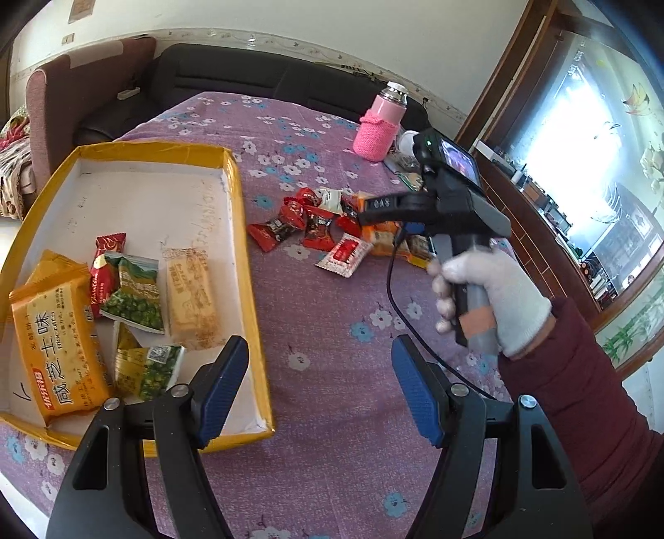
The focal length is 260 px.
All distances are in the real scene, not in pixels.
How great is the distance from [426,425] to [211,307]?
0.553 feet

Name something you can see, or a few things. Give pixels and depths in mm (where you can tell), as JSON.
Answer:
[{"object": "beige biscuit bar", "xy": [191, 294], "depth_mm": 183}, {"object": "yellow-rimmed cardboard tray", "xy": [239, 233], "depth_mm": 214}, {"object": "orange cracker pack", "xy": [54, 332]}]

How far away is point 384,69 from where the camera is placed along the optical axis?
1276 mm

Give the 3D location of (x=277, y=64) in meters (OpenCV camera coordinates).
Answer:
(-0.239, -1.195, 1.099)

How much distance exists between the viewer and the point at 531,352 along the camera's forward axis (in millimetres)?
143

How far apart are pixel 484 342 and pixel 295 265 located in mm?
191

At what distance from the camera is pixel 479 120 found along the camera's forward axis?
49.64 inches

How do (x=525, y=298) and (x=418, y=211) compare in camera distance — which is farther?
(x=418, y=211)

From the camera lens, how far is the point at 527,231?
0.86 metres

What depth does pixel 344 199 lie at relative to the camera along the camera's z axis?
344mm

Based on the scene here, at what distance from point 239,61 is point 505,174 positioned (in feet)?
5.27

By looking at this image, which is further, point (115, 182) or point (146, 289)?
point (115, 182)

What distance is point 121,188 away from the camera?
225 mm

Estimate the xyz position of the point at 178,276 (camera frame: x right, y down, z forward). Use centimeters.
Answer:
(-11.6, 0.4, 18.8)

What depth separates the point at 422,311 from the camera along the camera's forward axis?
0.925 feet

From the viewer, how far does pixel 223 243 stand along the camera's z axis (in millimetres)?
240

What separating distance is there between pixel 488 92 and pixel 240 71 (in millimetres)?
1576

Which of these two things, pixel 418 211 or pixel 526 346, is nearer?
pixel 526 346
